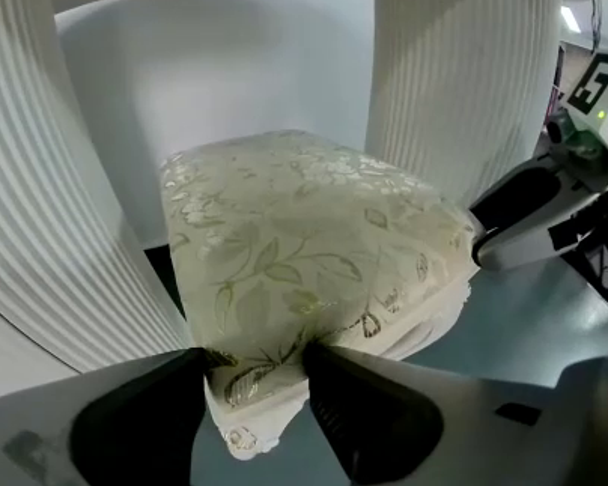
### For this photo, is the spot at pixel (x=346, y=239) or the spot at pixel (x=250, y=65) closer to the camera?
the spot at pixel (x=346, y=239)

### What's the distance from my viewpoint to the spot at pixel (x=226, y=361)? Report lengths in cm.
8.5 centimetres

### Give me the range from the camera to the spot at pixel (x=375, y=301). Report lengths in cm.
10.7 centimetres

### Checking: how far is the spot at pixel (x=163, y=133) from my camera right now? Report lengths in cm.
43.9 centimetres

